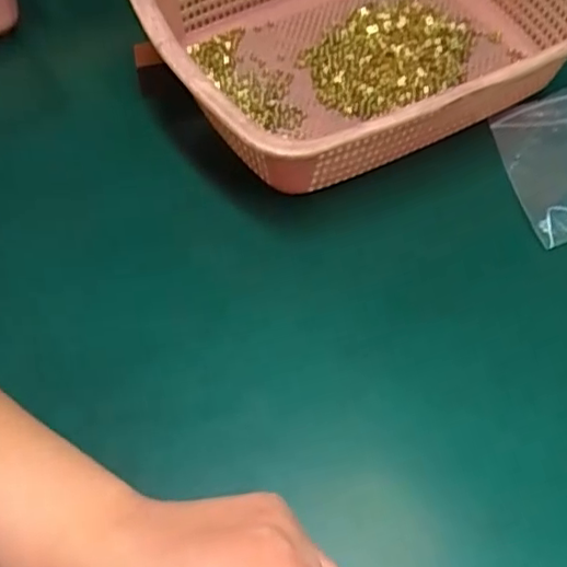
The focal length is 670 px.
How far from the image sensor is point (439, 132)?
0.45m

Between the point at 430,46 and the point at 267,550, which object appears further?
the point at 430,46

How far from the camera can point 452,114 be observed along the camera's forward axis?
0.43 meters

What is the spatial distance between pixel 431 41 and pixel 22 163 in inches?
16.71

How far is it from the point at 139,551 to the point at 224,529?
0.101 ft

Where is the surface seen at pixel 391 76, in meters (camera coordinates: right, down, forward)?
(0.082, -0.157, 0.510)

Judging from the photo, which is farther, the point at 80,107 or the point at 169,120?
the point at 80,107

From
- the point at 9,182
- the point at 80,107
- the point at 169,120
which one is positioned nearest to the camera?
the point at 169,120

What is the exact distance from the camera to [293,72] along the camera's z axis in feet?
1.66

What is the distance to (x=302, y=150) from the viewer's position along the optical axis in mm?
371

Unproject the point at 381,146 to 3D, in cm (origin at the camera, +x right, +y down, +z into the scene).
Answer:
(6.2, -8.7, 42.6)

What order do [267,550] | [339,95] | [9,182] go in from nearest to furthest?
[267,550]
[339,95]
[9,182]

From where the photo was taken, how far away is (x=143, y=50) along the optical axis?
21.14 inches

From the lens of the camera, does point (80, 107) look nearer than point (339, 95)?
No

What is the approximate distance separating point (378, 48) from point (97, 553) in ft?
1.38

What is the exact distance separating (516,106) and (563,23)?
2.97 inches

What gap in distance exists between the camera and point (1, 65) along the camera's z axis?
23.95 inches

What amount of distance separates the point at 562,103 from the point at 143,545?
40.7 centimetres

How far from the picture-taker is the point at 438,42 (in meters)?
0.52

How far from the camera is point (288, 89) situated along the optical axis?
0.49 m

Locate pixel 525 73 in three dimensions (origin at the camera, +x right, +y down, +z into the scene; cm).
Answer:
(15.0, -12.9, 41.6)

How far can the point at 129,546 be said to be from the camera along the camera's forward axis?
23.3cm

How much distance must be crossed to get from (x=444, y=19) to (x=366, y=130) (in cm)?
20.4
